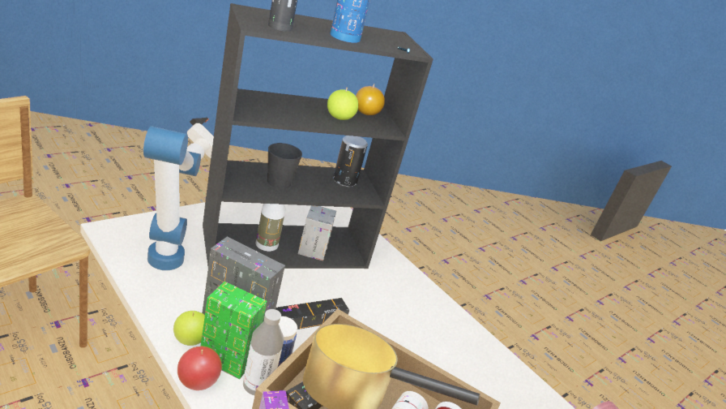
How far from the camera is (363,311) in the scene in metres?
1.48

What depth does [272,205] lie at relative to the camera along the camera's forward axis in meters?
1.51

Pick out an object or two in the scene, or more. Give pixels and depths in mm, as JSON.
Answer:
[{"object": "cup", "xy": [282, 167], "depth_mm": 1431}, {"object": "pot", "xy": [363, 357], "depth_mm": 1261}, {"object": "bottle", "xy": [270, 226], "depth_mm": 1534}, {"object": "box", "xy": [232, 325], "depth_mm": 1150}]

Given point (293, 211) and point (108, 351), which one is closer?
point (293, 211)

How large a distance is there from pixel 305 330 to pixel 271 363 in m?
0.23

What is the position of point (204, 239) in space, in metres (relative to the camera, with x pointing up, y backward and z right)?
(-0.092, -1.558, -0.413)

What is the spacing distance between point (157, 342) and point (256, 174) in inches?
18.78

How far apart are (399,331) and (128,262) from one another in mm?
670

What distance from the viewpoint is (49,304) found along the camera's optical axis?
2397 millimetres

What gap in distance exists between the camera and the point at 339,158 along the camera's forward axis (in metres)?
1.54

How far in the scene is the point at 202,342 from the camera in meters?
1.20

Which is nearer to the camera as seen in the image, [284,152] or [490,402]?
[490,402]

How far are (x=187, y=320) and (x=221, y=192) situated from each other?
0.30 meters

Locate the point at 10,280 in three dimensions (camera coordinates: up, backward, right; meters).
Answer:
(-0.235, -1.851, -1.094)

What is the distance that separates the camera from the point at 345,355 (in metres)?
1.27

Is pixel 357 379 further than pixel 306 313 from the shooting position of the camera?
No

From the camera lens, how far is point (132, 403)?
210.8 centimetres

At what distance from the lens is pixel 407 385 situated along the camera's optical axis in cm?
130.2
